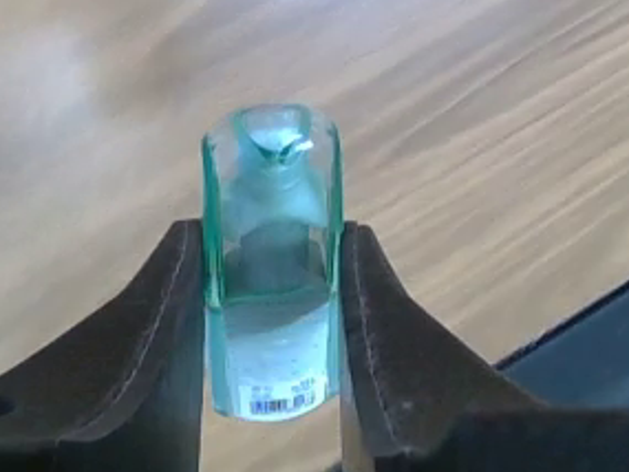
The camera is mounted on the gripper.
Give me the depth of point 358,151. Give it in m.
It's roughly 0.285 m from the lens.

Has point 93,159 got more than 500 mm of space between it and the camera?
no

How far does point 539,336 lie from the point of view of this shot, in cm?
The depth is 35.4 cm.

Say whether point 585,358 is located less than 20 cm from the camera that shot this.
no

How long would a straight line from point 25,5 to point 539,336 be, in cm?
23.4 cm

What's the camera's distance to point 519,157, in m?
Point 519,157 sits about 0.311 m away.

